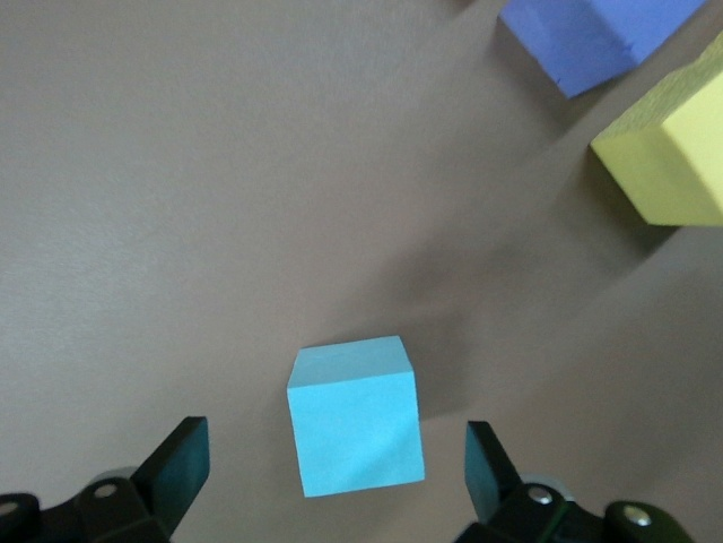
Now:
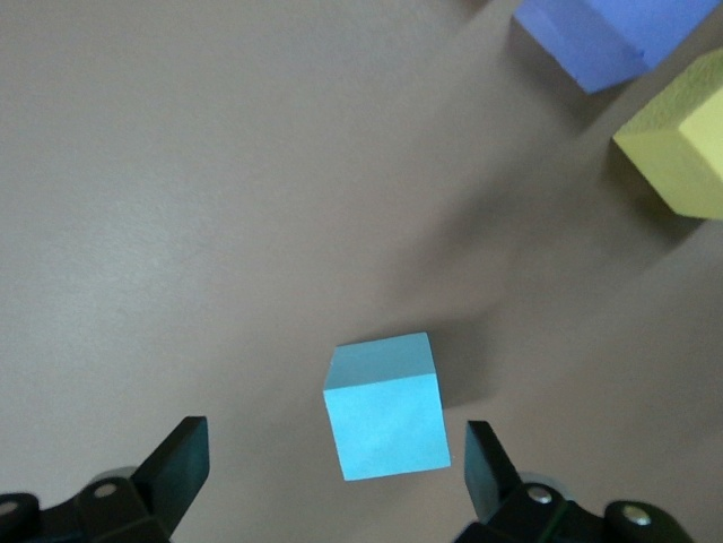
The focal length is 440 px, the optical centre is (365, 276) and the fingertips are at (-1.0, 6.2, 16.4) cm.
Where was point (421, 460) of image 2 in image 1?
[393, 472]
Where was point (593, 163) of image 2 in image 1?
[570, 170]
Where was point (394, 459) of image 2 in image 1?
[363, 470]
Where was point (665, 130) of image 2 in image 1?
[648, 129]
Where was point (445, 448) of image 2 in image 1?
[420, 458]
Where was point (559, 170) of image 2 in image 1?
[537, 174]
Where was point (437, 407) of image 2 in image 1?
[414, 411]
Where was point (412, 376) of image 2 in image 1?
[387, 374]
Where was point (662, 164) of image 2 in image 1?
[640, 168]
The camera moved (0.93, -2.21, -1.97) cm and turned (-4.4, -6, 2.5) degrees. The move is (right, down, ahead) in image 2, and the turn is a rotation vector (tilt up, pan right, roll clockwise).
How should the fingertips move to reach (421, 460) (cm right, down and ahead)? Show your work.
In image 1: (393, 472)
Lens distortion: small
Without the rotation = (393, 472) rotated by (4.4, 6, -2.5) degrees = (446, 433)
Disparity in y = 433 - 460 = -27 px
Pixels from centre = 433 - 276 = 157 px
Depth = (focal length · move down - pixels from centre · move ahead) / disparity = (440 · (-2.21) - 157 · (-1.97)) / (-27) = (-972.4 - (-309.29)) / (-27) = -663.11 / (-27) = 24.6 cm
Right of the camera = (x - centre x) · depth / focal length = (421 - 365) · 24.6 / 440 = 3.1 cm
Down from the camera = (y - centre y) · depth / focal length = (460 - 276) · 24.6 / 440 = 10.3 cm
From the fingertips = (right, down, depth) - fingertips = (3.1, 10.3, 24.6) - (-1.0, 6.2, 16.4) = (4.1, 4.1, 8.2) cm
Between the fingers? no
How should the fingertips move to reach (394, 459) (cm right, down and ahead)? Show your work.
In image 1: (363, 470)
Lens distortion: small
Without the rotation = (363, 470) rotated by (4.4, 6, -2.5) degrees = (416, 431)
Disparity in y = 431 - 459 = -28 px
Pixels from centre = 431 - 276 = 155 px
Depth = (focal length · move down - pixels from centre · move ahead) / disparity = (440 · (-2.21) - 155 · (-1.97)) / (-28) = (-972.4 - (-305.35)) / (-28) = -667.05 / (-28) = 23.8 cm
Right of the camera = (x - centre x) · depth / focal length = (394 - 365) · 23.8 / 440 = 1.6 cm
Down from the camera = (y - centre y) · depth / focal length = (459 - 276) · 23.8 / 440 = 9.9 cm
From the fingertips = (right, down, depth) - fingertips = (1.6, 9.9, 23.8) - (-1.0, 6.2, 16.4) = (2.6, 3.7, 7.4) cm
Between the fingers? no
